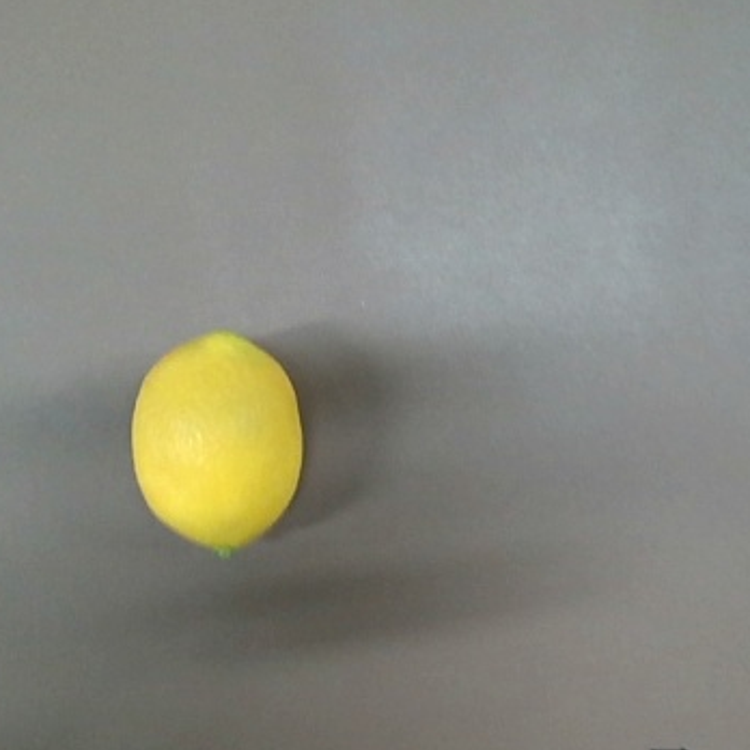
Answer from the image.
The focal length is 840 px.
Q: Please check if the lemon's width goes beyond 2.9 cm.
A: Yes.
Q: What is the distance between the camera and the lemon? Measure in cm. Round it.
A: The picture puts the lemon at a depth of 30 cm.
